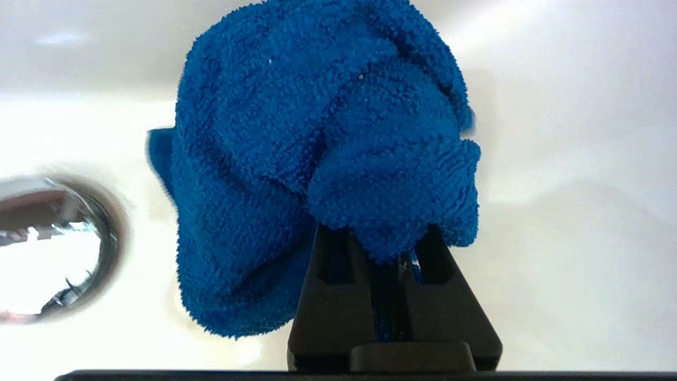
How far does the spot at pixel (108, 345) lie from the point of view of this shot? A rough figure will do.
19 cm
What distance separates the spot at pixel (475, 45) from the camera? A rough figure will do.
18 cm
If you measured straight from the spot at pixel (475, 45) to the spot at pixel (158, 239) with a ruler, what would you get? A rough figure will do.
20 cm
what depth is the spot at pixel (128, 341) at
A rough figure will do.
19 cm
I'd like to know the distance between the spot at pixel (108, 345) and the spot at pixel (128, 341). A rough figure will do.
1 cm
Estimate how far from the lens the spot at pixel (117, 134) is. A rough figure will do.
19 cm
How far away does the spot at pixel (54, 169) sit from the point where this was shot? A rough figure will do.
19 cm
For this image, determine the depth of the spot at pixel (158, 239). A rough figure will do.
19 cm
